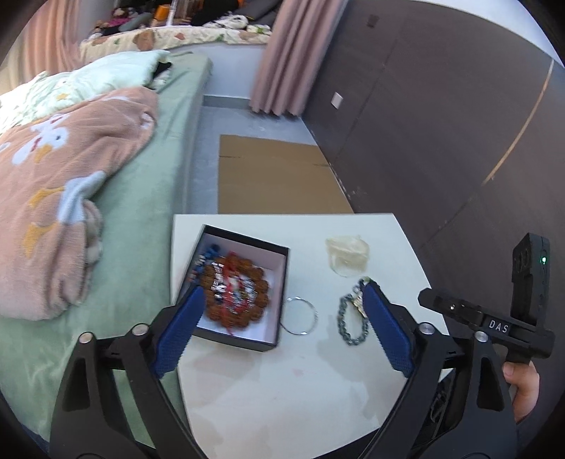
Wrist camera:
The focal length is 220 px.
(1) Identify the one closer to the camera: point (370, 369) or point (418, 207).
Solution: point (370, 369)
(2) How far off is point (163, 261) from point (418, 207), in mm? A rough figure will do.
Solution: ~855 mm
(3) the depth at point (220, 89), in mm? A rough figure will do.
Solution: ~1394 mm
